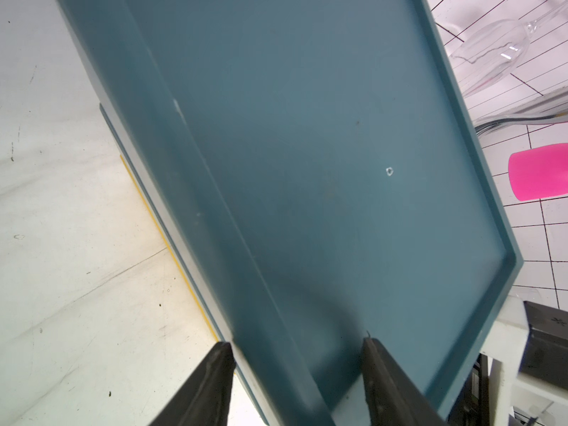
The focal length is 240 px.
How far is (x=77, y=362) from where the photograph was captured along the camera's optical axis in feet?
0.711

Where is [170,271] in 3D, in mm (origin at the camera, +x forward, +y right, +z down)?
(260, -123, 59)

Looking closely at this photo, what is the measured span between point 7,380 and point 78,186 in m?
0.156

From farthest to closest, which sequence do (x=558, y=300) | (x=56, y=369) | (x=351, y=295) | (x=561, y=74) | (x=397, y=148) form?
(x=558, y=300) > (x=561, y=74) > (x=56, y=369) > (x=397, y=148) > (x=351, y=295)

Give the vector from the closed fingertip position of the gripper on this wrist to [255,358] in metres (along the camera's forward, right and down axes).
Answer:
(-0.024, -0.010, -0.010)

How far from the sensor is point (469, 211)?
0.467ft

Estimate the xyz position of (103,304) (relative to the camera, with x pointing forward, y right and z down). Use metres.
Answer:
(0.230, -0.172, 0.082)

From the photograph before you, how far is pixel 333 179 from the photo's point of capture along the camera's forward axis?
0.097 metres

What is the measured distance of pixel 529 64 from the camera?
441 millimetres

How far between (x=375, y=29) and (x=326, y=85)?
0.177 feet

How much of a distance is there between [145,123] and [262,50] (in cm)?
5.2

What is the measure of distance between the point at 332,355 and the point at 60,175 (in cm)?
27.9

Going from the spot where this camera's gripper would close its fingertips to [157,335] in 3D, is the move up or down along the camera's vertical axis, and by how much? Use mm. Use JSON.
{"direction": "down", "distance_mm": 68}

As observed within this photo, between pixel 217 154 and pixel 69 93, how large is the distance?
26.7 centimetres

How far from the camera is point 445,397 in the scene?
10.7 centimetres

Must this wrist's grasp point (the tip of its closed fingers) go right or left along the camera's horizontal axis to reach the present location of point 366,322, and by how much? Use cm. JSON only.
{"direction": "right", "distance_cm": 3.2}

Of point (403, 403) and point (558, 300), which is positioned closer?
point (403, 403)

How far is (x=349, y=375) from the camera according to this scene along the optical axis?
9.2 centimetres

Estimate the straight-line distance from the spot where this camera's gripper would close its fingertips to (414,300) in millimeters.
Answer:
62

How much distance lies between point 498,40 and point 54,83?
1.684ft

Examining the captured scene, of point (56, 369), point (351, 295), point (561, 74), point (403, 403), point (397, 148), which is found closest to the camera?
point (403, 403)

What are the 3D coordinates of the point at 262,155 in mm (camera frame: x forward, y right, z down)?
(84, -7, -19)

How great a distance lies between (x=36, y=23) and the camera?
23.4cm

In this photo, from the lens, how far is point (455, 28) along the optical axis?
1.148 ft

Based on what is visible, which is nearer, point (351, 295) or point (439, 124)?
point (351, 295)

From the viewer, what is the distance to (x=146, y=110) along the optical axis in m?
0.064

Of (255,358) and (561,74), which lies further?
(561,74)
